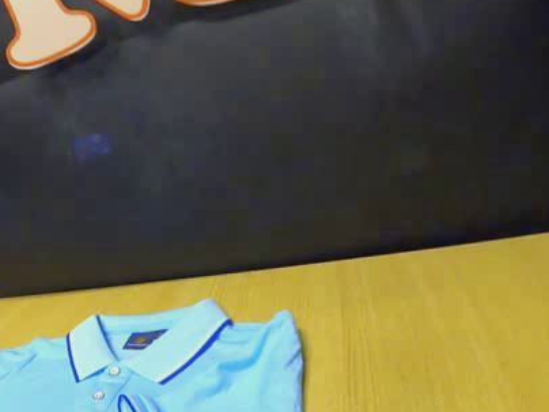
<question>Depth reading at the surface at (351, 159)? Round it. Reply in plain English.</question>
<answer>The camera is separated from the surface at (351, 159) by 19 in.</answer>
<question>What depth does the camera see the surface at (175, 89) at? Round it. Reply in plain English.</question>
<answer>The surface at (175, 89) has a depth from the camera of 18 in.</answer>
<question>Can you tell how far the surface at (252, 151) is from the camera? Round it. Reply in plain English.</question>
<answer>The camera is separated from the surface at (252, 151) by 19 in.</answer>
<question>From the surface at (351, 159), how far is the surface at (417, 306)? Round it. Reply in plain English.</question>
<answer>The surface at (351, 159) and the surface at (417, 306) are 7 in apart.</answer>
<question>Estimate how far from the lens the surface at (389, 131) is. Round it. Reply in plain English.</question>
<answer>The camera depth at the surface at (389, 131) is 19 in.</answer>
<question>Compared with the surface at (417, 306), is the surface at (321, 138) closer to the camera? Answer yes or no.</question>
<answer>No</answer>
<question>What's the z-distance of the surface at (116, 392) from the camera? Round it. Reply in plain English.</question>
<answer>The surface at (116, 392) is at a depth of 12 in.</answer>
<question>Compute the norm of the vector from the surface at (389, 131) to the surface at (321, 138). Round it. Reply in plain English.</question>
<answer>The straight-line distance between the surface at (389, 131) and the surface at (321, 138) is 3 in.</answer>
